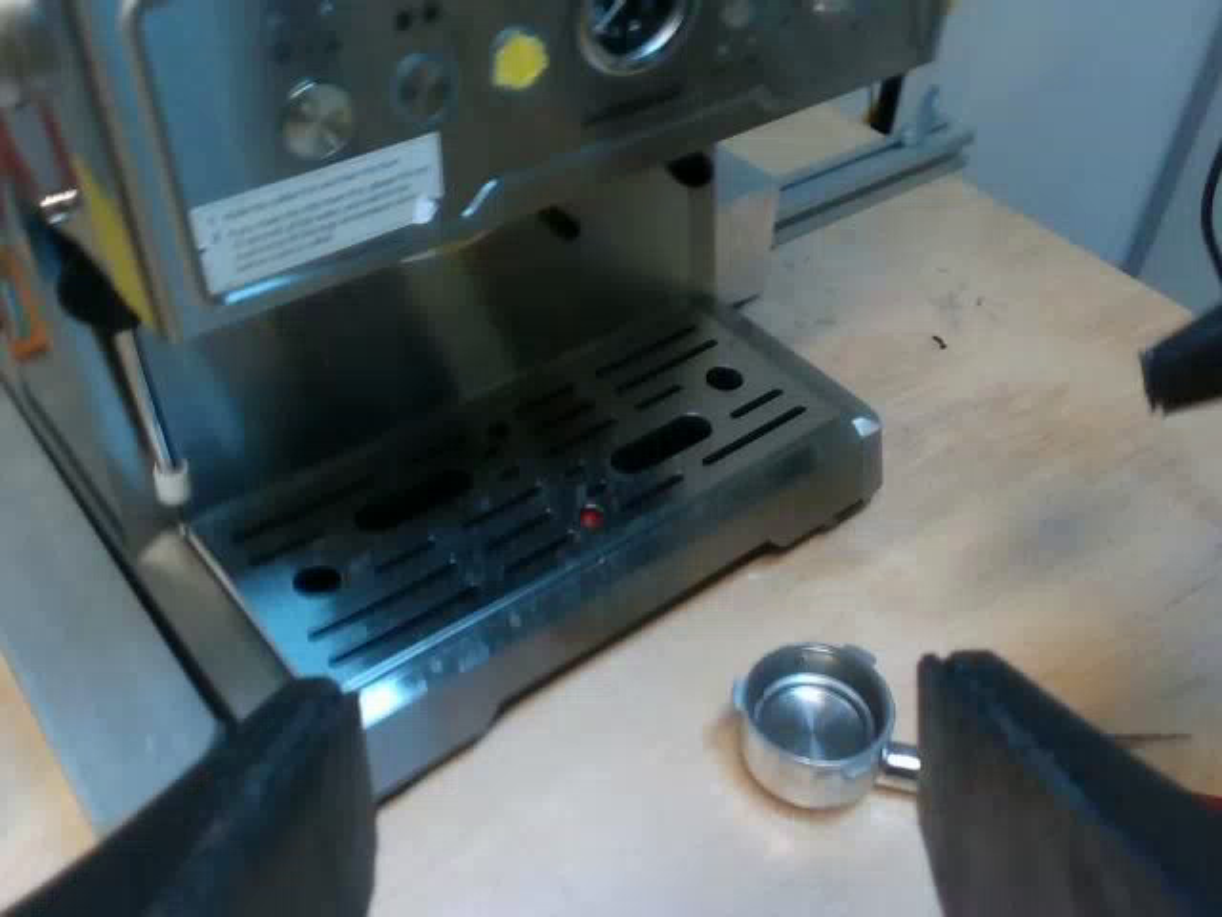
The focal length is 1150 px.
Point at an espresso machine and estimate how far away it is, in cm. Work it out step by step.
Pixel: (384, 362)
Edge pixels: (14, 397), (854, 397)
Size in the image = 854 - 14 = 840 px
Real size: about 39.5 cm
Depth = focal length * real size / size in the image = 1150 * 39.5 / 840 = 54.1 cm
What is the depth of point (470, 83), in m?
0.311
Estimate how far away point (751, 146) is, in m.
0.848
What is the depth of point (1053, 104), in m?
1.349
